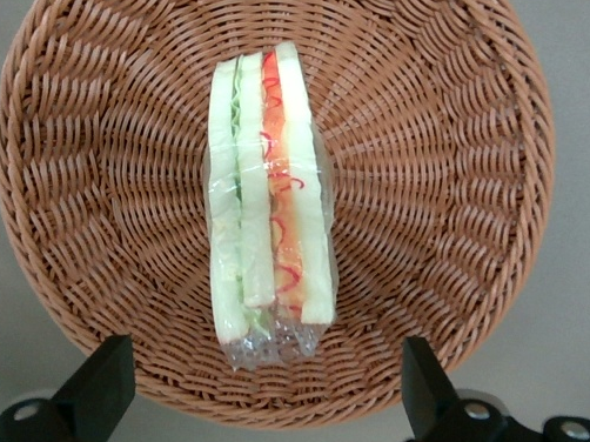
(1) From the wrist camera view, how far is the wrapped sandwich at (269, 198) from the fingertips?
Solution: It's 0.061 m.
(2) Approach-axis distance from fingertips to the round brown wicker basket at (455, 121), please.
Solution: 0.118 m ahead.
(3) how far left or right do the fingers have to go to be in line with the reddish-brown woven basket at (443, 145)
Solution: Just about 0.096 m right.
(4) Give me the in-plane correction for aiming the gripper at the round brown wicker basket at (455, 121).
Solution: Just 0.101 m right and 0.079 m up.
(5) Quick check: fingertips to the reddish-brown woven basket at (443, 145), along the approach axis, how far?
Solution: About 0.122 m along the axis.
(6) In the gripper frame, how far must I translate up or down so I'm aligned with the reddish-brown woven basket at (443, 145)?
Solution: Move 0.065 m up.
